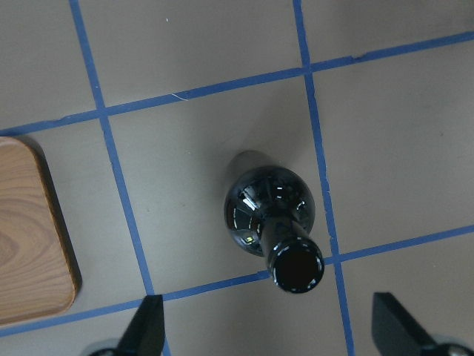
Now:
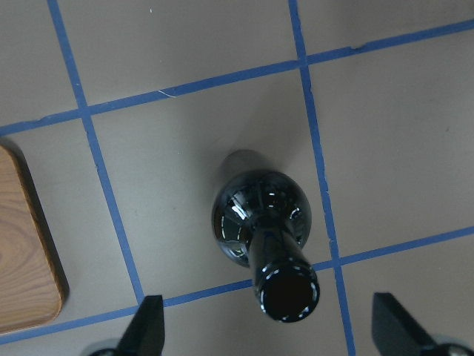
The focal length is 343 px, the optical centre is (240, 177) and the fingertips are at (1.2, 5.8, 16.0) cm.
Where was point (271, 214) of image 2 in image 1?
[279, 205]
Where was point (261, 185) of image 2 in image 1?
[269, 180]
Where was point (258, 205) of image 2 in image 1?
[267, 197]
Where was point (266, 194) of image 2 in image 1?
[275, 188]
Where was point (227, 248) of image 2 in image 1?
[238, 237]
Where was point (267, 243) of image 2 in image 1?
[276, 230]
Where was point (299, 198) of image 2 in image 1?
[304, 192]
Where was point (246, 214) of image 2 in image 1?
[256, 205]
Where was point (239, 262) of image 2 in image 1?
[249, 250]
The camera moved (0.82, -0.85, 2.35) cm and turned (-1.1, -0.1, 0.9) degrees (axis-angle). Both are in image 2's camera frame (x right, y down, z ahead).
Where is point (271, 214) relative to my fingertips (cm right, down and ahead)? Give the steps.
Same point in image 1: (279, 205)
Lens distortion: small
Corrected for the turn = (279, 205) rotated by (1.1, 0.1, -0.9) degrees = (280, 198)
Parallax in y = 198 - 214 = -16 px
Pixels from centre = 198 - 177 = 21 px
Depth = (focal length * move down - pixels from centre * move ahead) / parallax = (343 * (-0.85) - 21 * 2.35) / (-16) = (-291.55 - 49.35) / (-16) = -340.9 / (-16) = 21.3 cm
Right of the camera = (x - centre x) * depth / focal length = (271 - 240) * 21.3 / 343 = 1.9 cm
Down from the camera = (y - centre y) * depth / focal length = (214 - 177) * 21.3 / 343 = 2.3 cm
From the fingertips = (right, down, depth) - fingertips = (1.9, 2.3, 21.3) - (1.2, 5.8, 16.0) = (0.7, -3.5, 5.3) cm
Between the fingers? no
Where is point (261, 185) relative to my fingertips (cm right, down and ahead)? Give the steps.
Same point in image 1: (269, 180)
Lens distortion: small
Corrected for the turn = (269, 180) rotated by (1.1, 0.1, -0.9) degrees = (270, 173)
Parallax in y = 173 - 185 = -12 px
Pixels from centre = 173 - 177 = -4 px
Depth = (focal length * move down - pixels from centre * move ahead) / parallax = (343 * (-0.85) - (-4) * 2.35) / (-12) = (-291.55 - (-9.4)) / (-12) = -282.15 / (-12) = 23.5 cm
Right of the camera = (x - centre x) * depth / focal length = (261 - 240) * 23.5 / 343 = 1.4 cm
Down from the camera = (y - centre y) * depth / focal length = (185 - 177) * 23.5 / 343 = 0.5 cm
From the fingertips = (right, down, depth) - fingertips = (1.4, 0.5, 23.5) - (1.2, 5.8, 16.0) = (0.2, -5.3, 7.5) cm
Between the fingers? no
